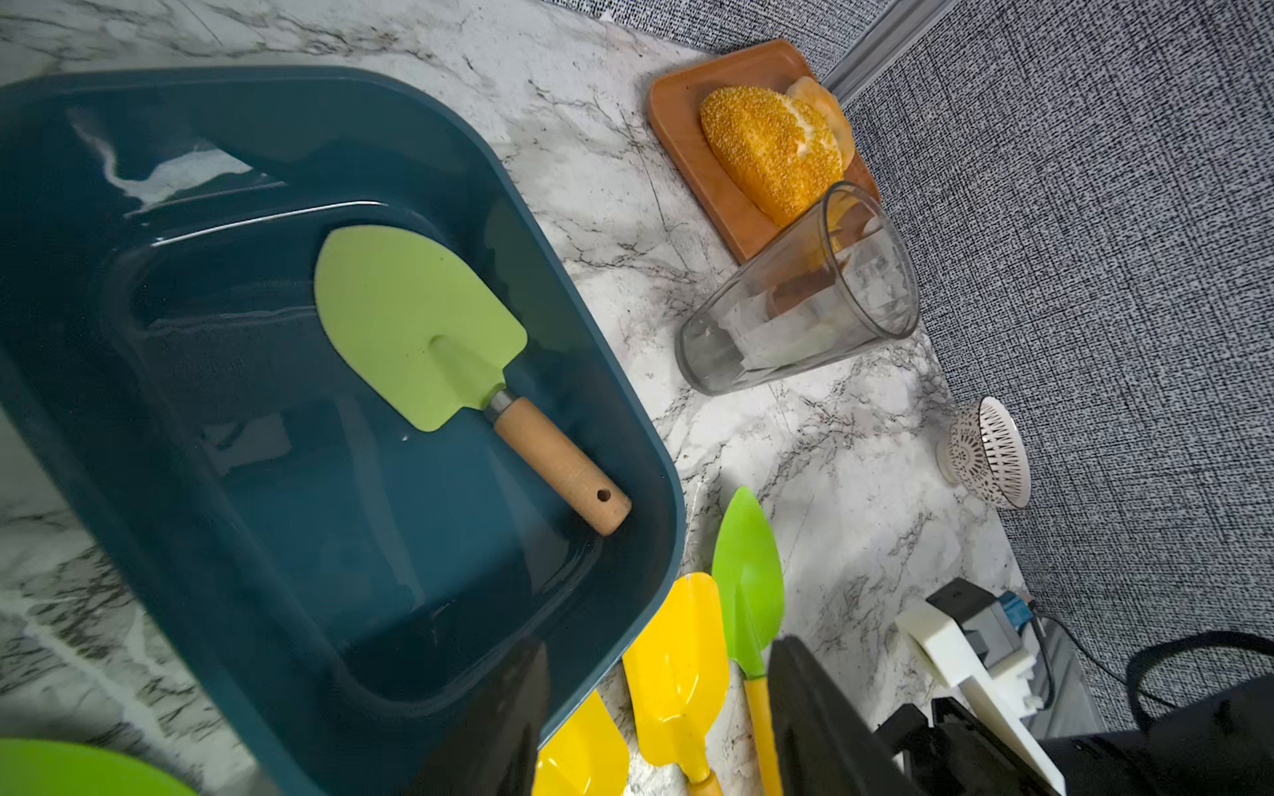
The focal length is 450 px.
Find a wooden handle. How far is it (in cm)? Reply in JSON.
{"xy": [524, 426], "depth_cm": 22.0}
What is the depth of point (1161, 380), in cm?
45.7
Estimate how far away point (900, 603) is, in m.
0.392
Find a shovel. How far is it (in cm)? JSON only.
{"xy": [413, 319], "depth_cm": 21.7}
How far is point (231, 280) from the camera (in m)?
0.183
